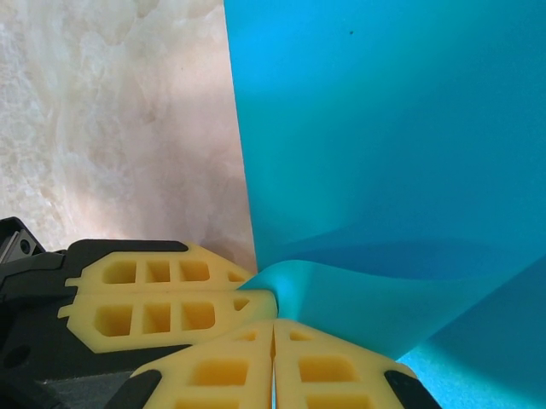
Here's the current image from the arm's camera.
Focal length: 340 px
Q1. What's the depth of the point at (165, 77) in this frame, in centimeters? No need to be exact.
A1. around 14 cm

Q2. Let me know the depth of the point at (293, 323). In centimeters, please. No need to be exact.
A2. around 9 cm

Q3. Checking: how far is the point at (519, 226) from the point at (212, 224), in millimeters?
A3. around 105 mm

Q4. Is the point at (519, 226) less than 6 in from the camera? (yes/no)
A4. yes

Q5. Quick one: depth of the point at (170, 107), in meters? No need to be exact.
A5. around 0.14 m

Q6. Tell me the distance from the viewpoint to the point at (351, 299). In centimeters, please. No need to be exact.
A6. around 9 cm

